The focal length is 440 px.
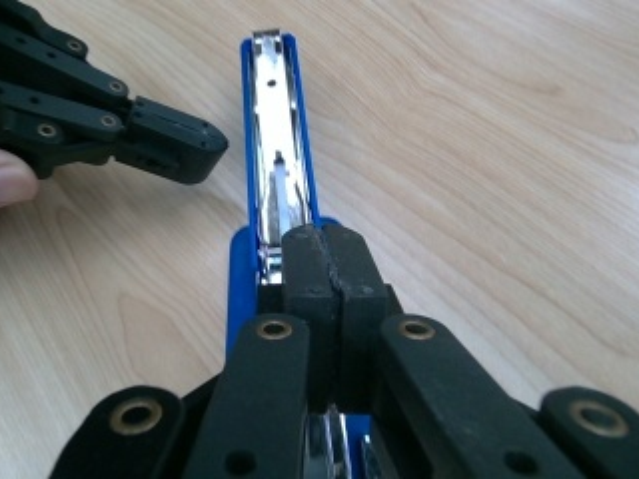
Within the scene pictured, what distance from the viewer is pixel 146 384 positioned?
0.161m

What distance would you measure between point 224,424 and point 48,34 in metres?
0.165

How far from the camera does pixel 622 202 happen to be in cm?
19.6

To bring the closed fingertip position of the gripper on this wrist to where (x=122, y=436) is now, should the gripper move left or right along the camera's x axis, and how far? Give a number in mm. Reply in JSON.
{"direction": "left", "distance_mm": 23}

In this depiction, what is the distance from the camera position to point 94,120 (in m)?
0.144

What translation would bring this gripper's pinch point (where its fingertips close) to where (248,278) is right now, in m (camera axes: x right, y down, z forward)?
(-0.027, 0.009, 0.055)

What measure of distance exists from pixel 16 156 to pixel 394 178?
0.149 m

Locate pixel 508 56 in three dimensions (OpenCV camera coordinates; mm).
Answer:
(99, -97, 238)

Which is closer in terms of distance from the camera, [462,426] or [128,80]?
[462,426]

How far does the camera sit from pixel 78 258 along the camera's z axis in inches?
7.29

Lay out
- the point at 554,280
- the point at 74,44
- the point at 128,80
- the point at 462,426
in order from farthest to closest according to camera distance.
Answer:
the point at 128,80 → the point at 554,280 → the point at 74,44 → the point at 462,426

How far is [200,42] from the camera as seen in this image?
24.7 cm

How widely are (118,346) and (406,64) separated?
19.8 cm

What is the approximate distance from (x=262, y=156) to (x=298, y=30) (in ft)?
0.400

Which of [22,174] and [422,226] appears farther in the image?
[422,226]

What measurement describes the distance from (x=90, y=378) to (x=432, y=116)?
7.60 inches

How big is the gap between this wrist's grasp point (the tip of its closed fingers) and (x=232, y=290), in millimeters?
66

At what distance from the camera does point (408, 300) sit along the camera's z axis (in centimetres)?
17.6

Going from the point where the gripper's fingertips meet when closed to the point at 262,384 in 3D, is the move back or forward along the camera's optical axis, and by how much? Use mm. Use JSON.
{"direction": "back", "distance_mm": 55}

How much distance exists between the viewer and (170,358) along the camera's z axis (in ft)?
0.542

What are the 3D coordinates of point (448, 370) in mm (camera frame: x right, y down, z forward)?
(18, 19, 63)

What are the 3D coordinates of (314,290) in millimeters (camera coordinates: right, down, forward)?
(-1, 9, 79)

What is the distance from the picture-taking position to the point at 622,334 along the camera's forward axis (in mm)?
170

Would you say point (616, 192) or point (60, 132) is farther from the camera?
point (616, 192)

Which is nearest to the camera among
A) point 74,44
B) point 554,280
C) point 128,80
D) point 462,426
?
point 462,426

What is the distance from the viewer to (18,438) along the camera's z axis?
152 mm

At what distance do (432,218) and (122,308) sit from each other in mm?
137
